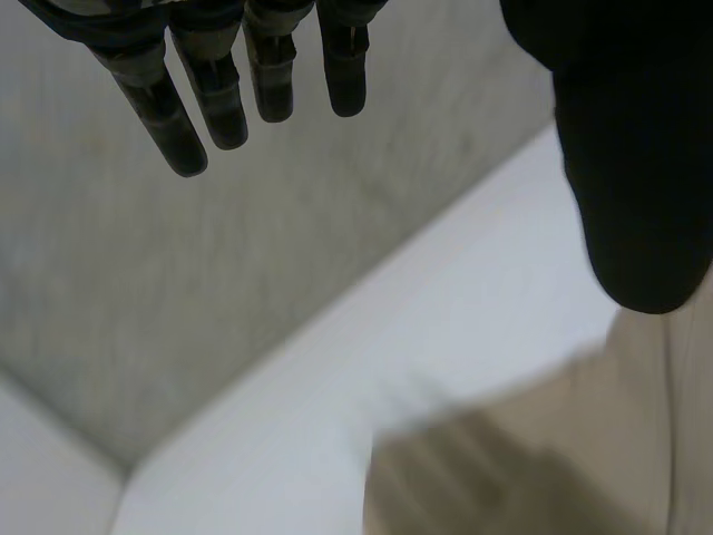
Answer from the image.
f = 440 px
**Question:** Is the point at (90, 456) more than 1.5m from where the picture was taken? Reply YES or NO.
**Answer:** NO

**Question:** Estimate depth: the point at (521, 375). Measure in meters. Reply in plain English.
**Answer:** I'd estimate 0.346m.

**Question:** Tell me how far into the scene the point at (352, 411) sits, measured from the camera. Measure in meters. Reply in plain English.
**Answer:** 0.445m from the camera.

